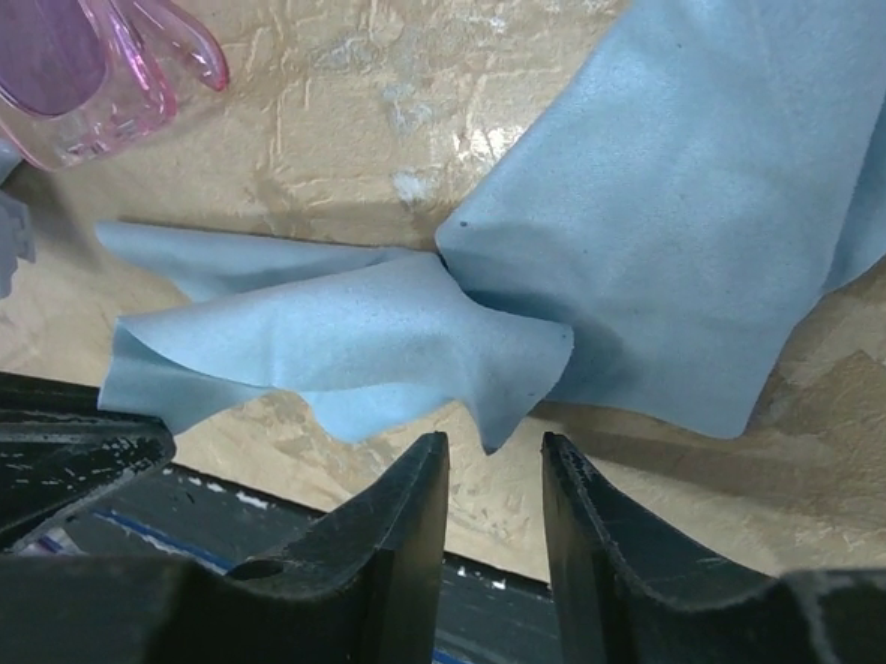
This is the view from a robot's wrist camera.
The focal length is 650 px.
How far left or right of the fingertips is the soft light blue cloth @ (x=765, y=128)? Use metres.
0.036 metres right
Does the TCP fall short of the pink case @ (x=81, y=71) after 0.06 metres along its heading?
no
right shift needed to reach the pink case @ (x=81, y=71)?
no
